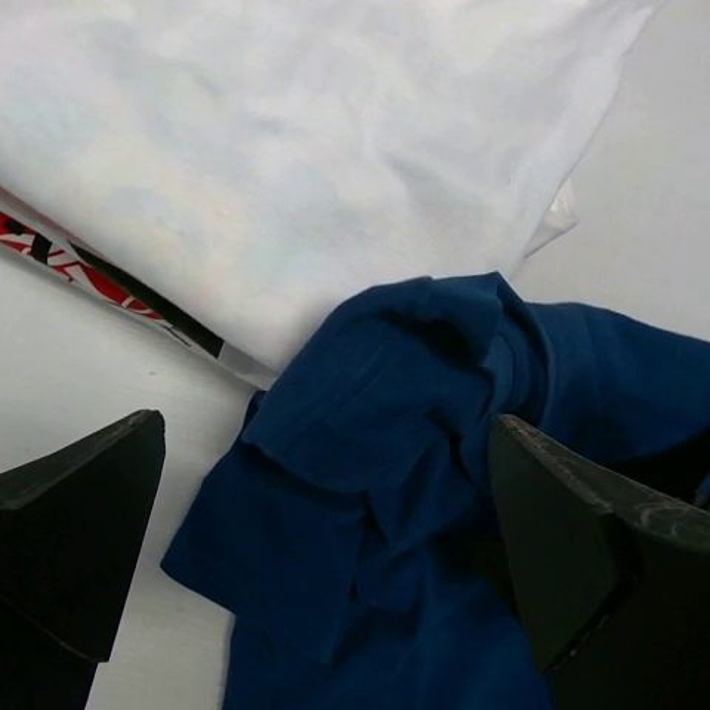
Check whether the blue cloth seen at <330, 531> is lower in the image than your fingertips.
yes
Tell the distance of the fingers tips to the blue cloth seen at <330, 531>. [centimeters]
18.7
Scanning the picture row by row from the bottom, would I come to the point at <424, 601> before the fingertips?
yes
